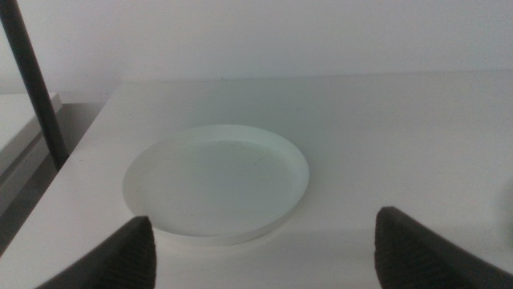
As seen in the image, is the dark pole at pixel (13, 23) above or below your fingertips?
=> The dark pole at pixel (13, 23) appears above the fingertips in the image.
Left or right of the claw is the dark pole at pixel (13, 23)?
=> The lateral correction needed for the dark pole at pixel (13, 23) is to the left.
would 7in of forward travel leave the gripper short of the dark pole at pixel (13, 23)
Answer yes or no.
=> yes
